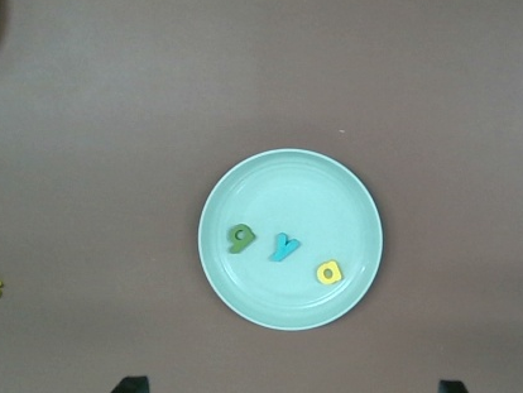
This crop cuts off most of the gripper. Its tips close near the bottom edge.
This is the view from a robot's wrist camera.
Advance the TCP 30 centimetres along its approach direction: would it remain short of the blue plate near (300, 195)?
Yes
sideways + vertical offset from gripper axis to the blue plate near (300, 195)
Left: 1.9 centimetres, then up: 3.6 centimetres
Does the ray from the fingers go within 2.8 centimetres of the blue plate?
No
